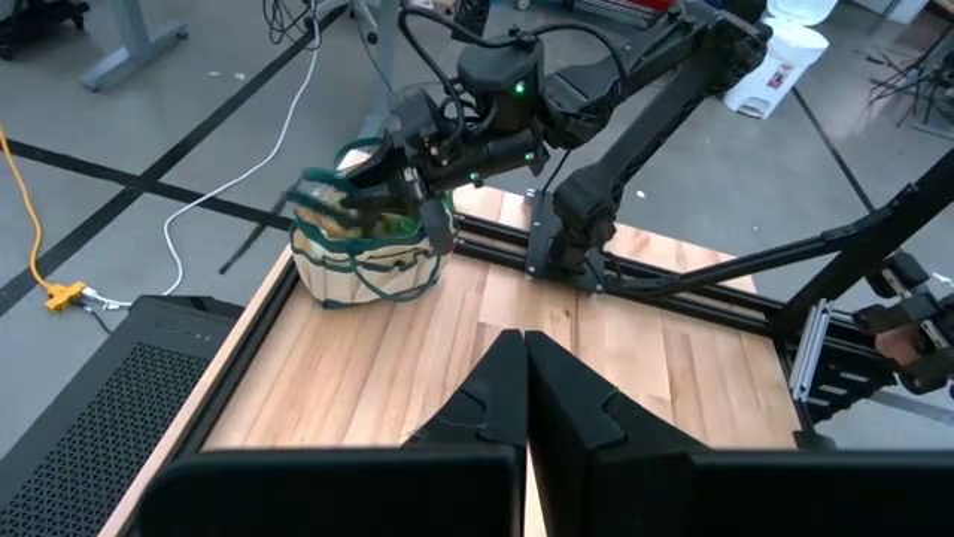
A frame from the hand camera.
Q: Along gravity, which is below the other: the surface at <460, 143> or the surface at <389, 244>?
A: The surface at <389, 244>.
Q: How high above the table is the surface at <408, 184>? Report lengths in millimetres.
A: About 230 mm.
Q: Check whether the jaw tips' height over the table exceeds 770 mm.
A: No.
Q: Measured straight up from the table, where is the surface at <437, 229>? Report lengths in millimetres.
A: About 215 mm.
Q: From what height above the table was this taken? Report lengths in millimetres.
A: About 527 mm.
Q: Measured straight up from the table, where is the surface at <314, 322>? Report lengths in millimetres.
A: About 0 mm.
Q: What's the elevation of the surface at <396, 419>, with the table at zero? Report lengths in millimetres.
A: About 0 mm.
